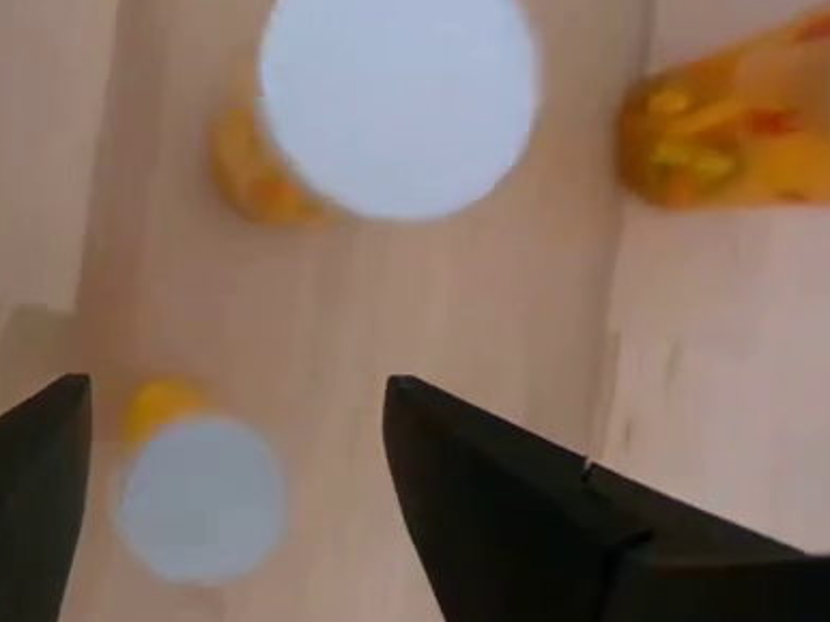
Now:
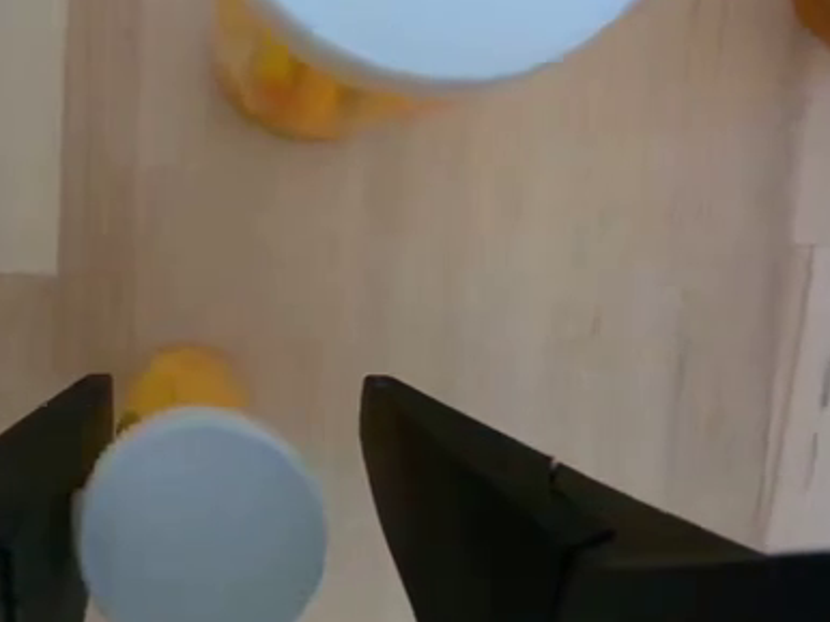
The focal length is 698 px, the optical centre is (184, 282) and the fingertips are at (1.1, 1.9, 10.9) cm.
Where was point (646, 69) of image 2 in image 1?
[516, 199]
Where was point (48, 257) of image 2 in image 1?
[67, 297]
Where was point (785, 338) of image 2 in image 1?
[601, 400]
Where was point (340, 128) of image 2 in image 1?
[299, 224]
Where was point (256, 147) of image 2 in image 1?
[235, 229]
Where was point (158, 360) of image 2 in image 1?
[150, 385]
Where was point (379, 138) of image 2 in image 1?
[328, 235]
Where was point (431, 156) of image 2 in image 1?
[364, 249]
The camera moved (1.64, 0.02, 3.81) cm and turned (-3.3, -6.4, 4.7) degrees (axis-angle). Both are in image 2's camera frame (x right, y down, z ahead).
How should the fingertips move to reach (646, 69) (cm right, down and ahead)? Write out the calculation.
Match in image 1: (516, 199)
Lens distortion: small
Corrected for the turn = (516, 199) rotated by (3.3, 6.4, -4.7) degrees = (611, 119)
Disparity in y = 119 - 69 = 50 px
Pixels from centre = 119 - 282 = -163 px
Depth = (focal length · move down - pixels from centre · move ahead) / disparity = (698 · 0.02 - (-163) · 3.81) / 50 = (13.96 - (-621.03)) / 50 = 634.99 / 50 = 12.7 cm
Right of the camera = (x - centre x) · depth / focal length = (646 - 184) · 12.7 / 698 = 8.4 cm
Down from the camera = (y - centre y) · depth / focal length = (69 - 282) · 12.7 / 698 = -3.9 cm
From the fingertips = (right, down, depth) - fingertips = (8.4, -3.9, 12.7) - (1.1, 1.9, 10.9) = (7.3, -5.8, 1.8) cm
If I closed now, would that point be between the fingertips? no
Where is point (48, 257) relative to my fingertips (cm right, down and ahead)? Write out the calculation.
Match in image 1: (67, 297)
Lens distortion: small
Corrected for the turn = (67, 297) rotated by (3.3, 6.4, -4.7) degrees = (146, 263)
Disparity in x = 146 - 48 = 98 px
Pixels from centre = 146 - 184 = -38 px
Depth = (focal length · move right - pixels from centre · move ahead) / disparity = (698 · 1.64 - (-38) · 3.81) / 98 = (1144.72 - (-144.78)) / 98 = 1289.5 / 98 = 13.2 cm
Right of the camera = (x - centre x) · depth / focal length = (48 - 184) · 13.2 / 698 = -2.6 cm
Down from the camera = (y - centre y) · depth / focal length = (257 - 282) · 13.2 / 698 = -0.5 cm
From the fingertips = (right, down, depth) - fingertips = (-2.6, -0.5, 13.2) - (1.1, 1.9, 10.9) = (-3.7, -2.4, 2.3) cm
If I closed now, would that point be between the fingertips? no
